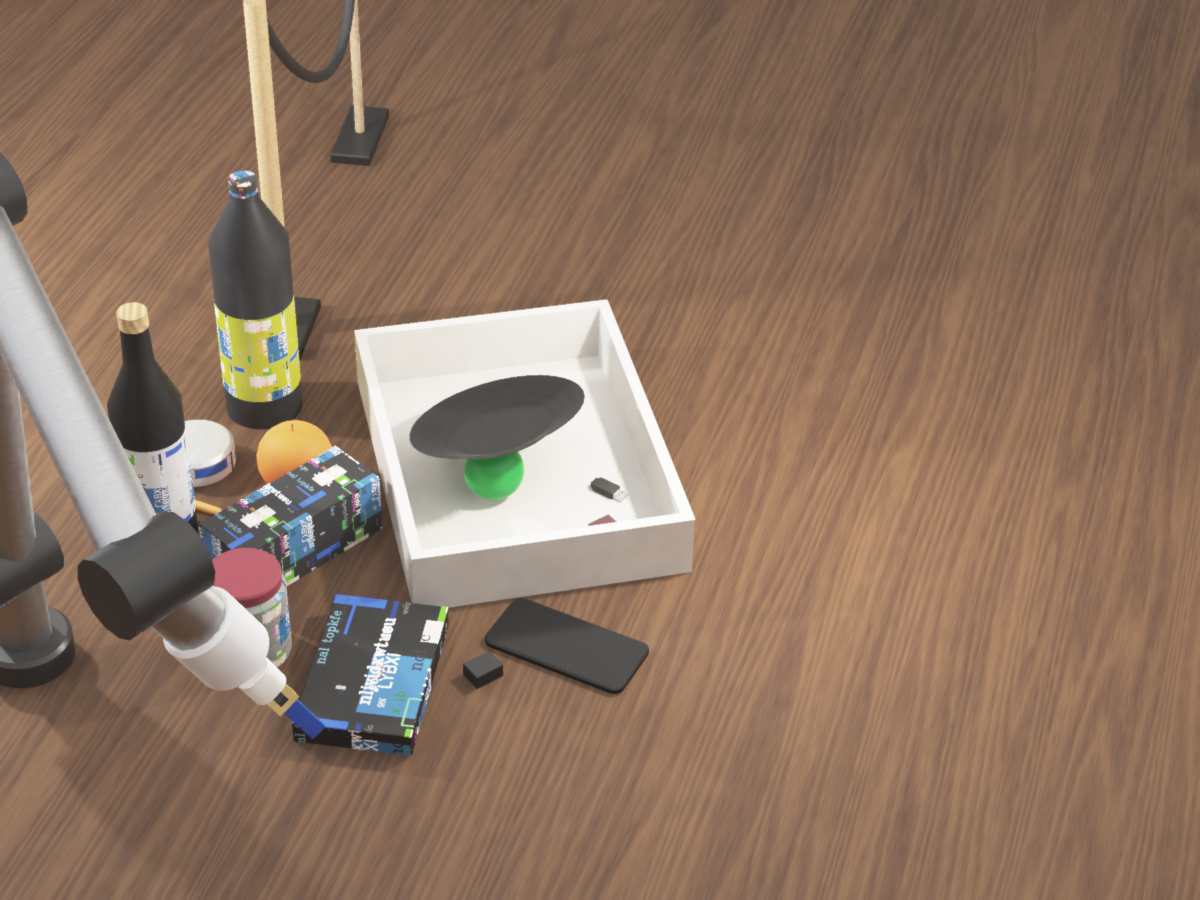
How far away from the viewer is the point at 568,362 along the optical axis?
2.676 m

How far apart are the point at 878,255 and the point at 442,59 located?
751 mm

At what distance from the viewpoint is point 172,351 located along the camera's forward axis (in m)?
2.682

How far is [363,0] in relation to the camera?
3.354m

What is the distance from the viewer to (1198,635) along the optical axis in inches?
92.18

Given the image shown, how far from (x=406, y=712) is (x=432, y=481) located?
14.86 inches

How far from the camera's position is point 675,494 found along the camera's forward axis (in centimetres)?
238.4

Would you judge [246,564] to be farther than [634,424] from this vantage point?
No

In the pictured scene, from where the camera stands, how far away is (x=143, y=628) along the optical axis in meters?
1.700

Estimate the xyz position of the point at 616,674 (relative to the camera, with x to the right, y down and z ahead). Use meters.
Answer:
(0.017, 0.227, 2.270)

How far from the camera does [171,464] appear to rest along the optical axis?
2327 mm

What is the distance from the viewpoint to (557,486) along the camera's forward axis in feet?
8.204

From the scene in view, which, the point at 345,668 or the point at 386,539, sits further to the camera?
the point at 386,539

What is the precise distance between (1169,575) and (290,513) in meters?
0.939

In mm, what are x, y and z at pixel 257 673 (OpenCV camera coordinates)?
(-274, 179, 1799)

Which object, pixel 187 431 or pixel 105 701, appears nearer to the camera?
pixel 105 701

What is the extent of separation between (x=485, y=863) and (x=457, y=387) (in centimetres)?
71.5

